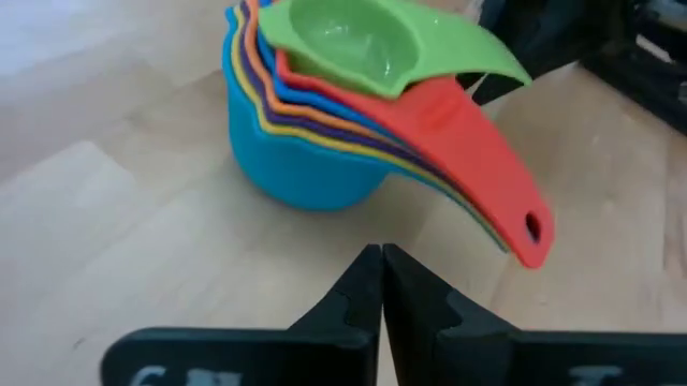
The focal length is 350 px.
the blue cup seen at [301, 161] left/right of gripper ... left
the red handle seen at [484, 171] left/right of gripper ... right
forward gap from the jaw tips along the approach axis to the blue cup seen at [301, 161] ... 31 millimeters
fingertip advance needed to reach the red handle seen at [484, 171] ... 19 millimeters
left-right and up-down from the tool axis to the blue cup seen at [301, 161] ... left by 27 millimeters, then up by 23 millimeters
